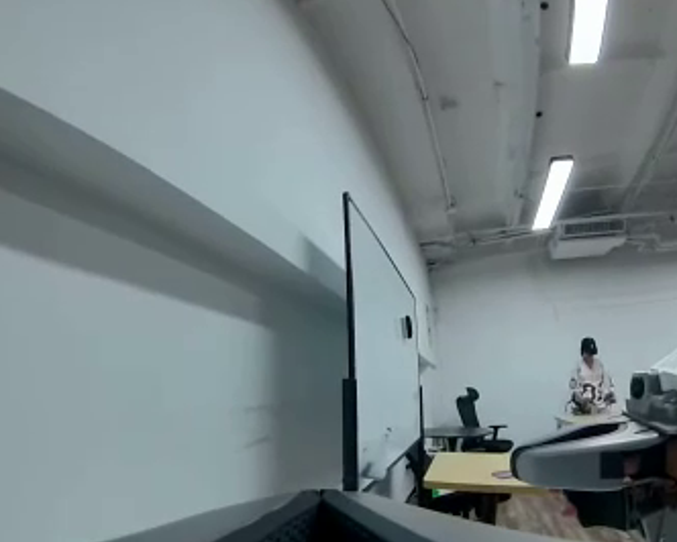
Operator: Estimate depth: the spot at (580, 333). Use m. Roughly is fine. Format: JSON
Robot: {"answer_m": 3.9}
Operator: Which of the two, the spot at (555, 320) or the spot at (158, 449), is further from the camera? Format: JSON
Robot: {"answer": "spot at (555, 320)"}
Operator: What is the depth value of the spot at (94, 188)? Use m. Roughly is fine. Format: JSON
Robot: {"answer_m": 0.5}
